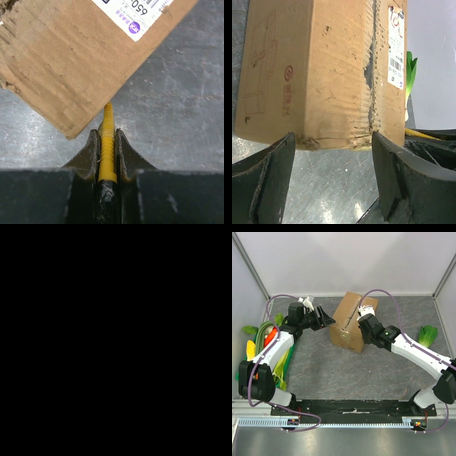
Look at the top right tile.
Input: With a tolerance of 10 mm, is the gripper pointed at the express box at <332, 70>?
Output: No
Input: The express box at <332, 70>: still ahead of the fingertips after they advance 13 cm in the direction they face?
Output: No
